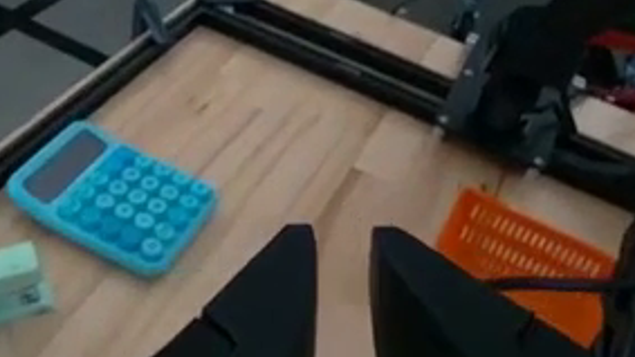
Tell me the actual length of the blue calculator.
Options: 33 cm | 16 cm
16 cm
